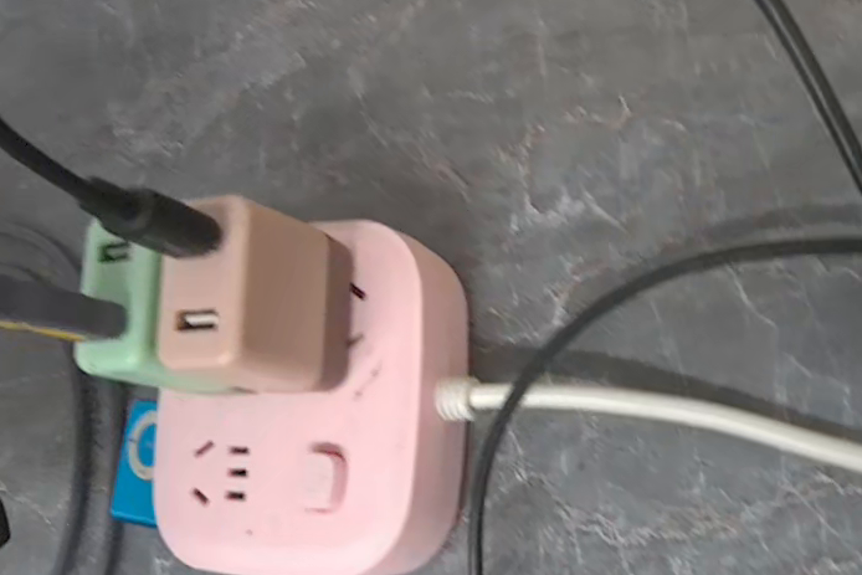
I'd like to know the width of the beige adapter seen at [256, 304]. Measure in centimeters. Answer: 4.6 cm
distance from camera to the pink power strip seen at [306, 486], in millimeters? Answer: 228 mm
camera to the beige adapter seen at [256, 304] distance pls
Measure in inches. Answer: 8.0 in
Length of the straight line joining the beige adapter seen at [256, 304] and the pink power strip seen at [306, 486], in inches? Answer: 2.0 in
